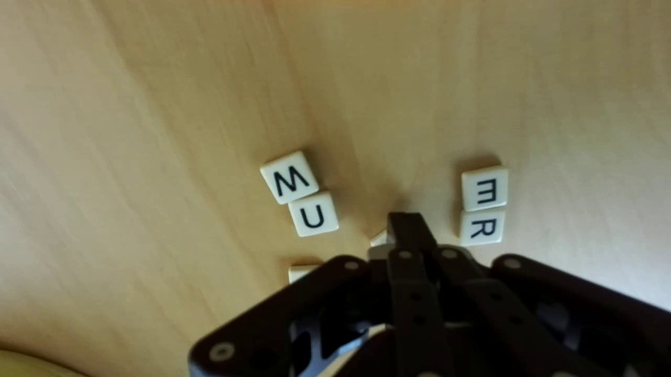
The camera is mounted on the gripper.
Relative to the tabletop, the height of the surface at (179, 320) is 0.0cm.
